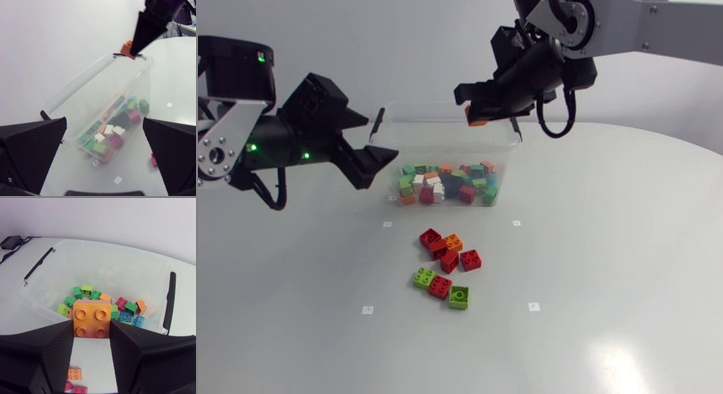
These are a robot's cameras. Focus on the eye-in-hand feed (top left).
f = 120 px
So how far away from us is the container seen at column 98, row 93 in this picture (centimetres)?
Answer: about 41 centimetres
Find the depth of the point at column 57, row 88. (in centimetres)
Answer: about 60 centimetres
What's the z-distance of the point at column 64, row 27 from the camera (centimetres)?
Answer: about 52 centimetres
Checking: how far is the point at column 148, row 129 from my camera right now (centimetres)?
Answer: about 9 centimetres
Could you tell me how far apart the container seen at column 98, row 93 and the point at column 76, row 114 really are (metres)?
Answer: about 0.10 metres
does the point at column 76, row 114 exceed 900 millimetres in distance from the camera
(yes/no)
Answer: no
